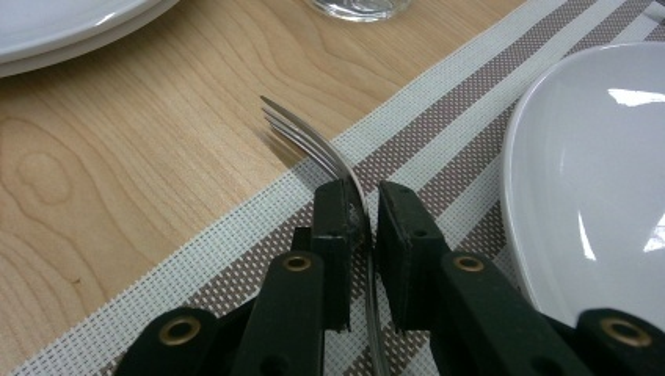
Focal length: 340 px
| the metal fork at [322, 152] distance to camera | 0.11 m |
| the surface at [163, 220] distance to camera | 0.11 m |
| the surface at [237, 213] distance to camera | 0.11 m |
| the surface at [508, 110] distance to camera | 0.15 m |
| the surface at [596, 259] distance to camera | 0.12 m |
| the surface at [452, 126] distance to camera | 0.14 m |
